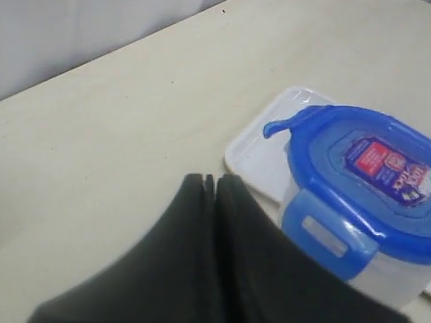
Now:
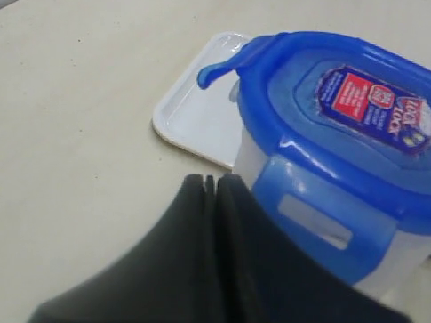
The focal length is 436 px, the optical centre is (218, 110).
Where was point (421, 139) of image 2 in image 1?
[416, 196]
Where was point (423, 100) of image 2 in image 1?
[429, 169]
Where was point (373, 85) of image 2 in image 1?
[391, 153]
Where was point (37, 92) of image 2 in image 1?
[136, 121]
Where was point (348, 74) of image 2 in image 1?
[374, 142]
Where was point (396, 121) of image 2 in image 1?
[401, 181]
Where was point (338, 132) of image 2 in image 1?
[353, 182]
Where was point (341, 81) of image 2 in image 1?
[367, 147]
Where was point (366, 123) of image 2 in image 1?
[377, 178]
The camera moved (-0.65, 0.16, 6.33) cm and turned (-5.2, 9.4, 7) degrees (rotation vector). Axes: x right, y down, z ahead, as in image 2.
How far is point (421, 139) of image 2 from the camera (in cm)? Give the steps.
Same point in image 1: (416, 196)
Lens distortion: small
Without the rotation = (416, 196) rotated by (5.2, -9.4, -7) degrees = (339, 133)
Parallax in x = 339 - 421 = -82 px
Pixels from centre = 339 - 218 = 121 px
Depth = (focal length * move right - pixels from centre * move ahead) / parallax = (436 * (-0.65) - 121 * 6.33) / (-82) = (-283.4 - 765.93) / (-82) = -1049.33 / (-82) = 12.8 cm
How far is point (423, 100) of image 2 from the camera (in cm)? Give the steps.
Same point in image 1: (429, 169)
Lens distortion: small
Without the rotation = (429, 169) rotated by (5.2, -9.4, -7) degrees = (349, 107)
Parallax in x = 349 - 423 = -74 px
Pixels from centre = 349 - 218 = 131 px
Depth = (focal length * move right - pixels from centre * move ahead) / parallax = (436 * (-0.65) - 131 * 6.33) / (-74) = (-283.4 - 829.23) / (-74) = -1112.63 / (-74) = 15.0 cm
